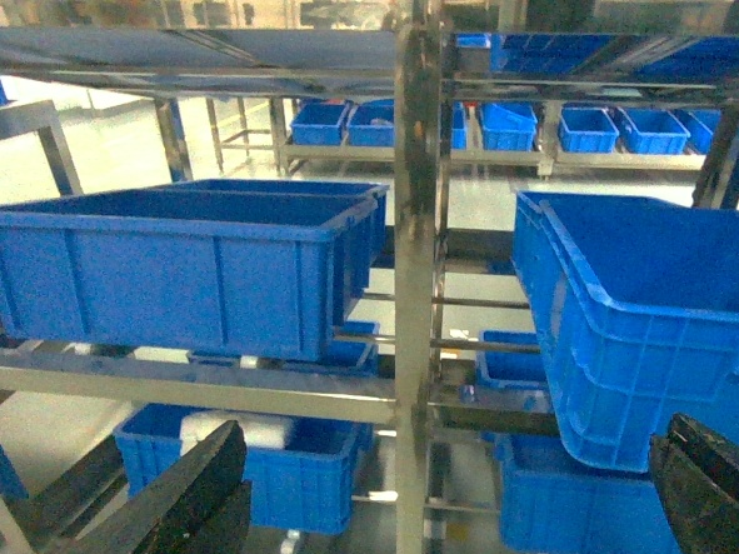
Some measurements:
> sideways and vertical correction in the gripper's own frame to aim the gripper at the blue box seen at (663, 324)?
185 mm right / 133 mm down
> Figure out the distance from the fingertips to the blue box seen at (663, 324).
339 mm
